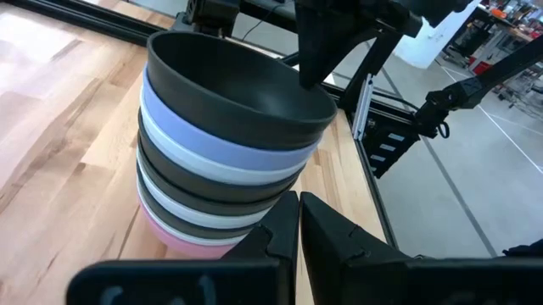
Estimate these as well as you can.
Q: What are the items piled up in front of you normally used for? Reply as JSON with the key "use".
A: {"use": "holding or serving food"}
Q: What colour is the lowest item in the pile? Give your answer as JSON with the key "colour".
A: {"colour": "pink"}
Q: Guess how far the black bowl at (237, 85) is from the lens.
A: about 10.4 inches
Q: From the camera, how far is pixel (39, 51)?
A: about 17.7 inches
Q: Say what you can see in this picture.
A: A stack of bowls in black, lilac, white, grey and pink sits on a wooden tabletop, with black robot parts around it and a workshop-like floor beyond.
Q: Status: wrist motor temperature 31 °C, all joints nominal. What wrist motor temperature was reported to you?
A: 31 °C
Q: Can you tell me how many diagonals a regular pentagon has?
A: A regular pentagon has five diagonals.
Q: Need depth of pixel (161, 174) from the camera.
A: about 7.8 inches
